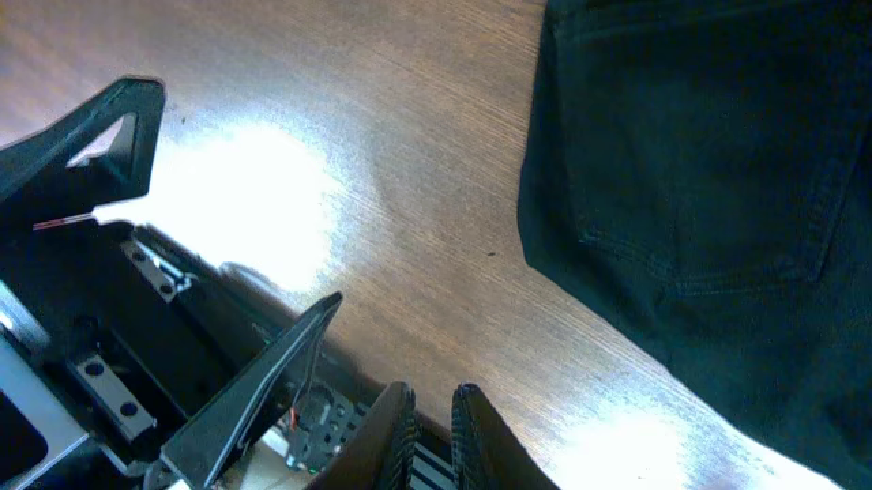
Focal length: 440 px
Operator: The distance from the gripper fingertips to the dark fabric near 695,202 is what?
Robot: 24.6 cm
